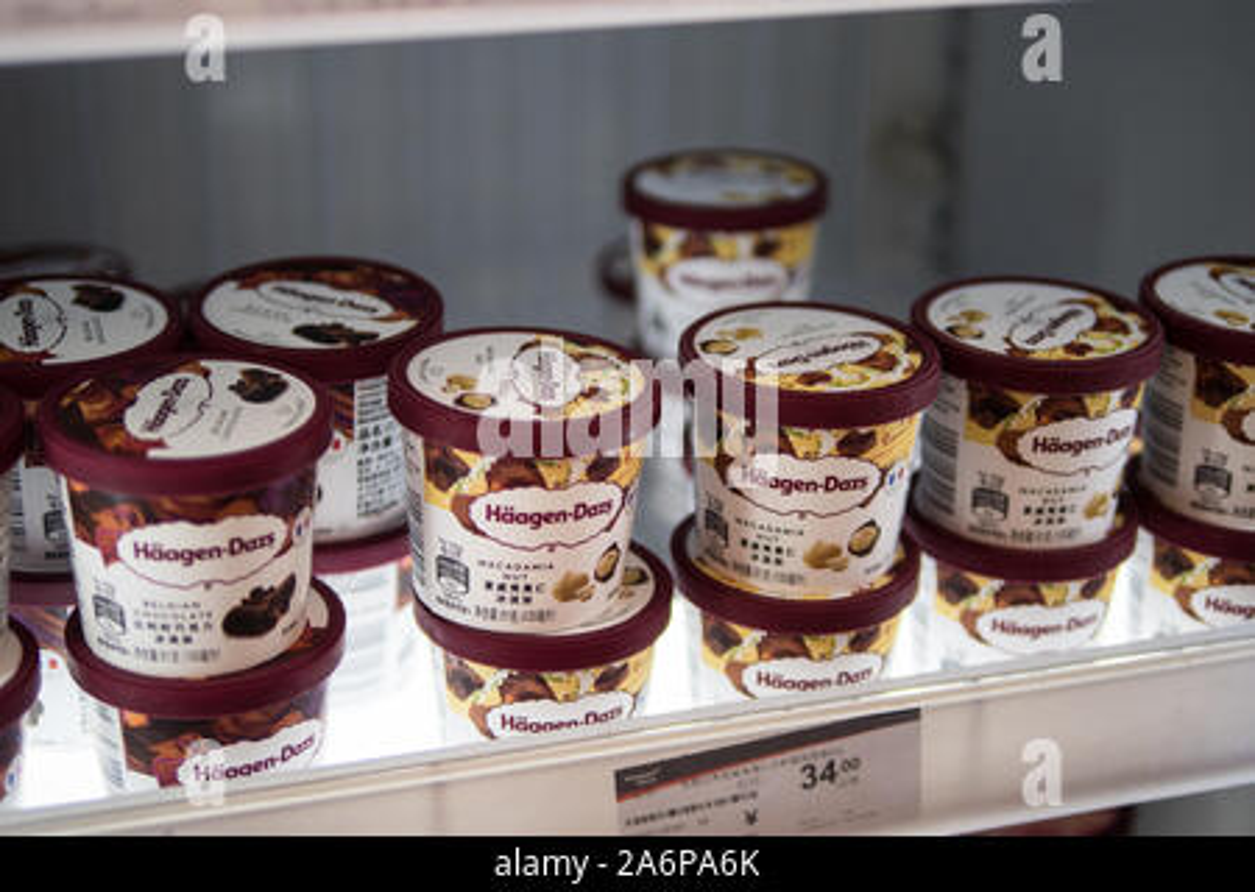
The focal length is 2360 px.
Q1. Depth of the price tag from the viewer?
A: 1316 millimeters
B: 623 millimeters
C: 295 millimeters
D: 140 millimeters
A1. B

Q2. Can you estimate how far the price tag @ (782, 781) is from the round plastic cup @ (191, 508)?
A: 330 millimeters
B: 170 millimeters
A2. B

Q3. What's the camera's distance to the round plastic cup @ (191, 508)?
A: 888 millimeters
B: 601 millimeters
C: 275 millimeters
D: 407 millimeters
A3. B

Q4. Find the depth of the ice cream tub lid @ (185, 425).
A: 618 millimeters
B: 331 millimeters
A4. A

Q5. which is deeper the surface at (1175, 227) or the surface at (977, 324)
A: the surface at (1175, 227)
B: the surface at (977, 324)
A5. A

